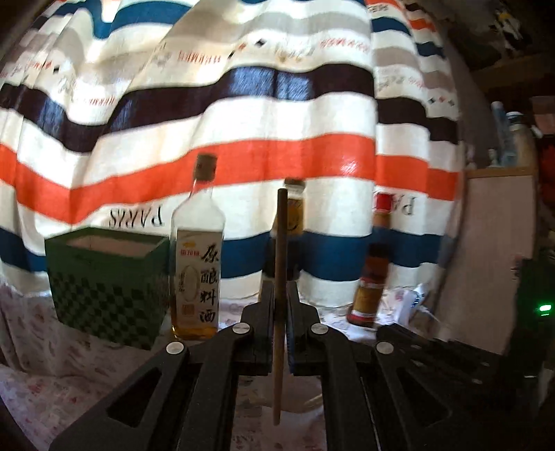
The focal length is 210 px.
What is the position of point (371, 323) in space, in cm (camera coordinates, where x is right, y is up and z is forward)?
(18.7, -18.0, 36.2)

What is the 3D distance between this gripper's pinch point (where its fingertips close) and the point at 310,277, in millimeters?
187

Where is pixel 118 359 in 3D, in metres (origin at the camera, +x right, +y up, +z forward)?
(-0.238, -0.192, 0.212)

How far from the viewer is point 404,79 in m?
0.292

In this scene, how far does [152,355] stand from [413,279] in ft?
1.559

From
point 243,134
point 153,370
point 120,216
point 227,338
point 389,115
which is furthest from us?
point 389,115

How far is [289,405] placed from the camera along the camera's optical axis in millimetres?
212

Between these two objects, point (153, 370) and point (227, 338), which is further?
point (227, 338)

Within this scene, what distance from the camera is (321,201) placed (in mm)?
291

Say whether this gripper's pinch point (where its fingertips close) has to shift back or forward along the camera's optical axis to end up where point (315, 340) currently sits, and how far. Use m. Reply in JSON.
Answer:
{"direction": "back", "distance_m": 0.058}

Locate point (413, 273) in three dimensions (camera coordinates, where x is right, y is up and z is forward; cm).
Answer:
(27.2, -8.1, 35.2)

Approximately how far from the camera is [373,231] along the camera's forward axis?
1.196 ft

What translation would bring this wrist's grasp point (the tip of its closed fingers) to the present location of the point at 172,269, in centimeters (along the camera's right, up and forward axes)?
(-13.4, -1.4, 11.9)

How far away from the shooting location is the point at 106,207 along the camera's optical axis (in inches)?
10.98

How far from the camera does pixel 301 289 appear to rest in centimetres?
32.5

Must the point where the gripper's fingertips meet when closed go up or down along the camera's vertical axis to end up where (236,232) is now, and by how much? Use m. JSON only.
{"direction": "up", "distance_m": 0.034}

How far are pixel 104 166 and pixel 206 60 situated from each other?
0.234 meters

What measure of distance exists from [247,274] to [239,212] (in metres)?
0.099

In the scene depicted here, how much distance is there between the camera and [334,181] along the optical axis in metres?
0.273

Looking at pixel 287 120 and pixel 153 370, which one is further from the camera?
pixel 287 120

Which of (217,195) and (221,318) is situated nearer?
(217,195)

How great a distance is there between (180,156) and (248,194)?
0.408 ft

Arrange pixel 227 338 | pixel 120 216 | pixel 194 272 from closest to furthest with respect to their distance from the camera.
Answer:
1. pixel 227 338
2. pixel 194 272
3. pixel 120 216

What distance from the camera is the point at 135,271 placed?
0.196 metres

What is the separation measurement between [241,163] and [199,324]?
0.232 metres

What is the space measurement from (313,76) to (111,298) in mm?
426

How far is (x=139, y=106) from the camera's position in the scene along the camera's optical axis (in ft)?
0.715
